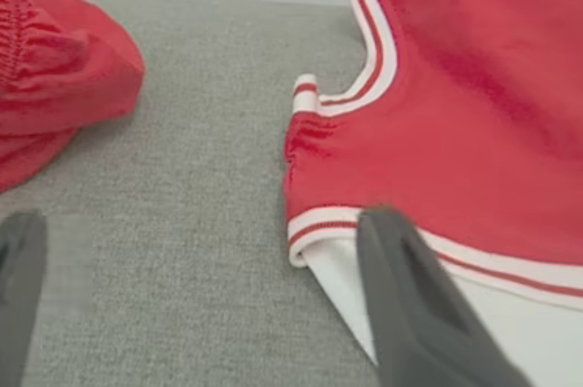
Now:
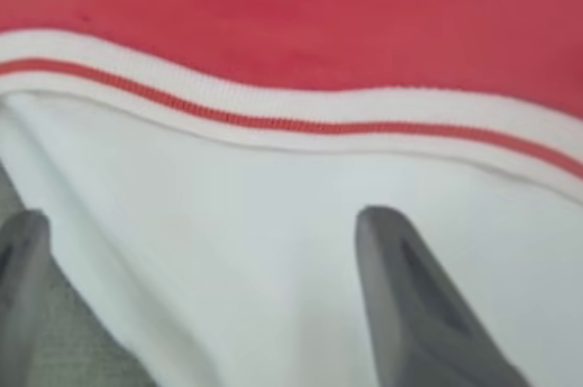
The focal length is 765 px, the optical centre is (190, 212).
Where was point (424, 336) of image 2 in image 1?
on the gripper
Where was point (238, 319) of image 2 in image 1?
out of view
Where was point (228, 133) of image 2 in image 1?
out of view
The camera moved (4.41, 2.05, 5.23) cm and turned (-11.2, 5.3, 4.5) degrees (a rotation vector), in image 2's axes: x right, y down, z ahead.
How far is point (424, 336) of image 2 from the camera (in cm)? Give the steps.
In image 1: it moves with the camera, so can't triangulate
Depth by eye ≈ 8.8 cm
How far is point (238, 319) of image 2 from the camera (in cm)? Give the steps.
In image 1: out of view, so can't triangulate
Depth by eye ≈ 12.7 cm
